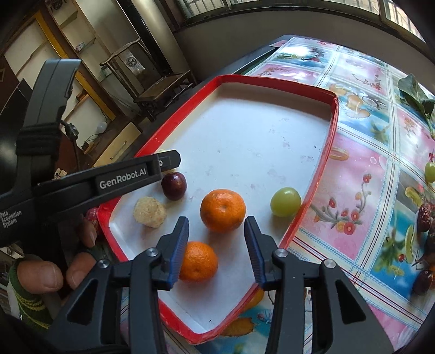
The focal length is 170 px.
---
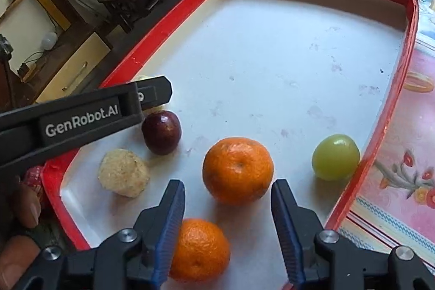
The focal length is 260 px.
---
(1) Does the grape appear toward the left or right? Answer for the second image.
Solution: Right
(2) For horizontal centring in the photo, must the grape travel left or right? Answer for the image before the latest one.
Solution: Left
